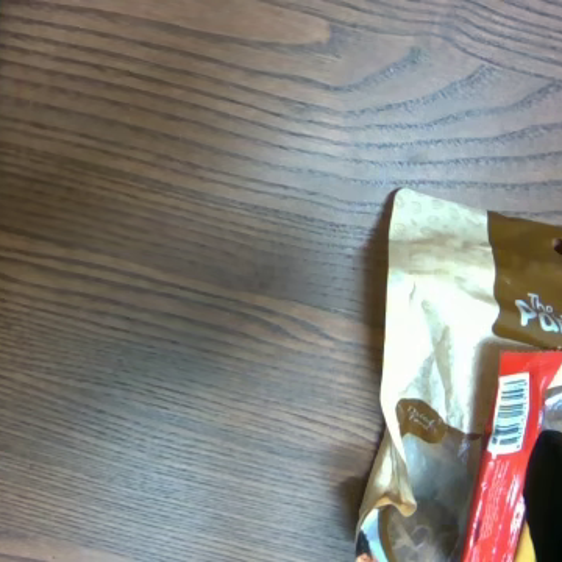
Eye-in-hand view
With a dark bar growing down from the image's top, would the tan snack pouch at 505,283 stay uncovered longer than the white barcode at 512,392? No.
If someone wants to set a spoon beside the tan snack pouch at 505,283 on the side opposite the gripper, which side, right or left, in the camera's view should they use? Right.
